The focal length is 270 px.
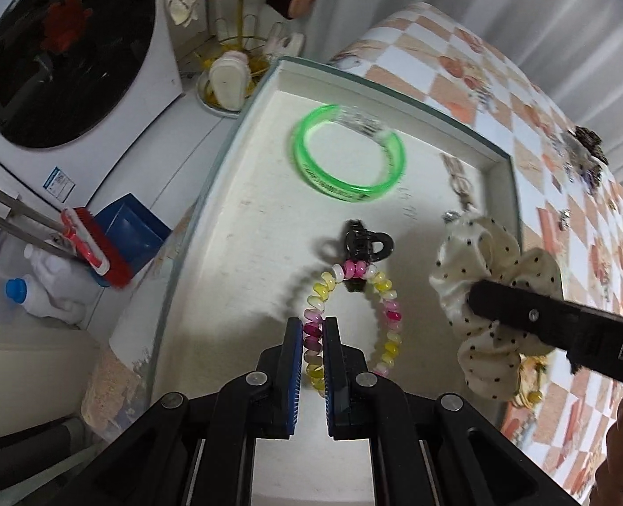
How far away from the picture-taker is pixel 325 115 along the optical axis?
186 millimetres

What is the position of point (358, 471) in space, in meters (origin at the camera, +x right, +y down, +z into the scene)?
(0.029, 0.139, 0.132)

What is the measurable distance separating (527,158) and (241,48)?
3.281 feet

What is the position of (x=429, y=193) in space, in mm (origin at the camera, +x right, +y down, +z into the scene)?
(89, -45, 190)

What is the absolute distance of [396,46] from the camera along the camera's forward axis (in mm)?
253

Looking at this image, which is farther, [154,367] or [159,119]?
[159,119]

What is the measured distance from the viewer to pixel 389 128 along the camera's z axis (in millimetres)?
184

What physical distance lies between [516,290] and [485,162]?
0.15 meters

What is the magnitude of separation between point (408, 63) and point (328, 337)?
12.06 inches

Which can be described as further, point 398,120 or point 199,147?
point 199,147

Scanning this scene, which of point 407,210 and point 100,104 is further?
point 100,104

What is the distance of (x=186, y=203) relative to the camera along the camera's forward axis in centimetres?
74.4

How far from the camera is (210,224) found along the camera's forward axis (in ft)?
0.49

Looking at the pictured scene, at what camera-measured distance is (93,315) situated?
59.8 centimetres

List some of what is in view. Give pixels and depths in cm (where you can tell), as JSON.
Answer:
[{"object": "green bangle", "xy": [348, 161]}, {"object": "red brush", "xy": [97, 254], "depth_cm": 48.5}, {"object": "shallow white tray", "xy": [240, 201], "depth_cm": 16.3}, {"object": "cream polka-dot scrunchie", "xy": [473, 254], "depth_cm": 11.8}, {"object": "washing machine", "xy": [57, 54]}, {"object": "pink-and-yellow spiral hair tie", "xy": [382, 290]}]

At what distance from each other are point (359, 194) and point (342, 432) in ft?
0.45

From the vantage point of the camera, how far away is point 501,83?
299 millimetres

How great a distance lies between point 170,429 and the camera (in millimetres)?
55
